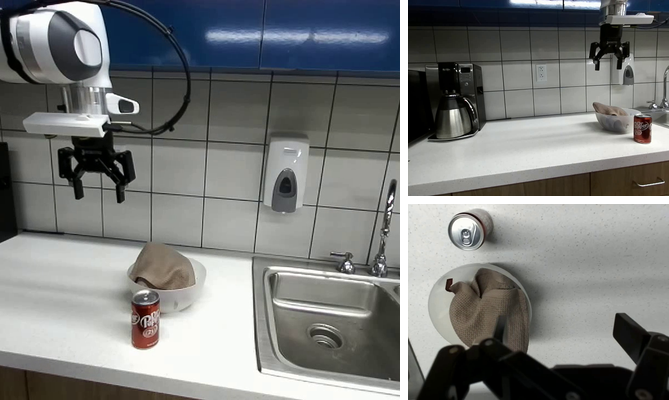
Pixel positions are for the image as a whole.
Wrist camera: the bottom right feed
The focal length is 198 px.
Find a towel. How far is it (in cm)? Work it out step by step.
Location: (489, 307)
Opposite edges: (449, 308), (528, 311)
Span in the image = sqrt((528 - 449)**2 + (311 - 308)**2) = 79 px
Actual span ~ 16.3 cm
Distance from the camera = focal length * actual span / span in the image = 198 * 16.3 / 79 = 40.9 cm
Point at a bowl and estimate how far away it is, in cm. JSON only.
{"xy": [439, 303], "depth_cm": 40.5}
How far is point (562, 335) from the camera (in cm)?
52.0
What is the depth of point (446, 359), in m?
0.098
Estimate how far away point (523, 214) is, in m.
0.385
